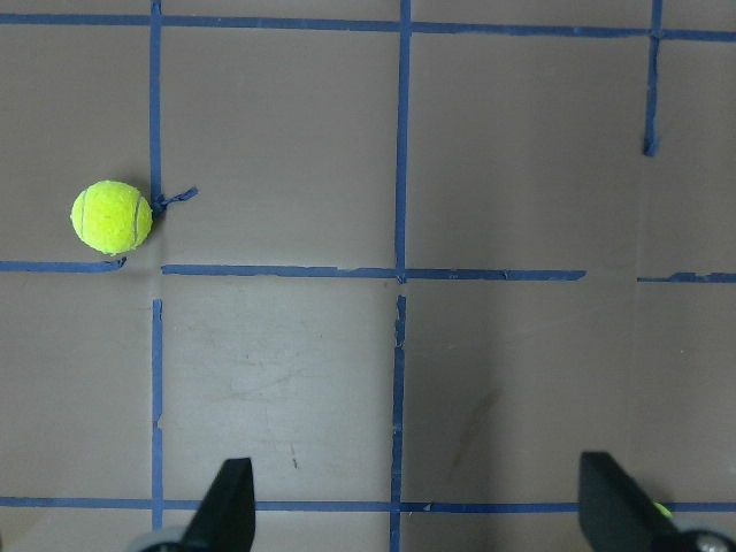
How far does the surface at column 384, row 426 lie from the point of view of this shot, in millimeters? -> around 540mm
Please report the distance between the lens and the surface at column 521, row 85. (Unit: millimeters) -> around 521mm
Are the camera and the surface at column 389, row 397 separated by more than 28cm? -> yep
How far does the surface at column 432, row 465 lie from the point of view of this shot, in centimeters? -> around 54.4cm
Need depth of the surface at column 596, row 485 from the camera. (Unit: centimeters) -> around 13.4cm
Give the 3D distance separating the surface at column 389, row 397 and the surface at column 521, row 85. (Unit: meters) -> around 0.336m
